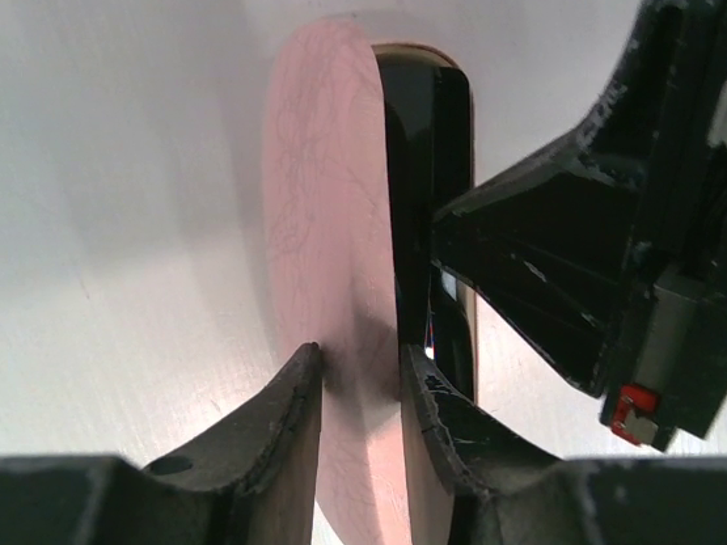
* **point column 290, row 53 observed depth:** 14.5 cm
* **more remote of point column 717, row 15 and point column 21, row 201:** Point column 21, row 201
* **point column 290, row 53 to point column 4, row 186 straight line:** 11.1 cm
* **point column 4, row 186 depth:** 18.6 cm
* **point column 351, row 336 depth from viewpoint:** 13.8 cm
